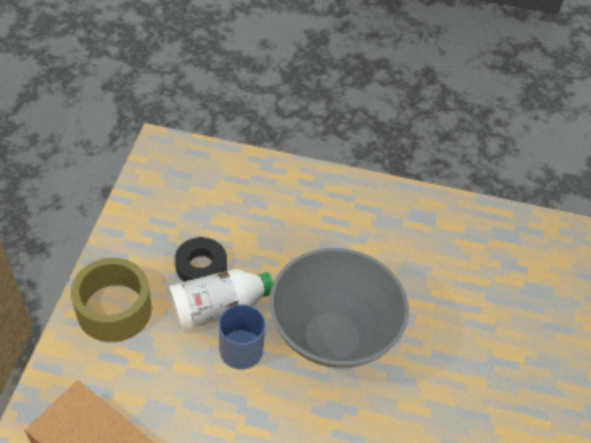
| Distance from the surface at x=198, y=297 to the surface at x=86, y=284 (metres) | 0.150 m |
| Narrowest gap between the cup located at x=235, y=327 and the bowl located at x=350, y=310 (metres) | 0.011 m |
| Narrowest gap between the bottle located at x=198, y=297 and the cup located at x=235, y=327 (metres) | 0.010 m |
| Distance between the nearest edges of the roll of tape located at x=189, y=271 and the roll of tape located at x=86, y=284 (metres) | 0.048 m |
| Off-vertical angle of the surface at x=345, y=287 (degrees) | 34° |
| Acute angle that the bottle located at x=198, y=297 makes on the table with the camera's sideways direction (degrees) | 20° |
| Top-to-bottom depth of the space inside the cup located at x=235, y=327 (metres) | 0.058 m |
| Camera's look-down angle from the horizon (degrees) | 51° |
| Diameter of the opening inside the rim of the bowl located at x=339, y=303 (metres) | 0.154 m |
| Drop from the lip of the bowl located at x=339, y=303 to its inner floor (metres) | 0.074 m |
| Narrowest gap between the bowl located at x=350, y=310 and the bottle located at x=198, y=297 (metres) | 0.024 m |
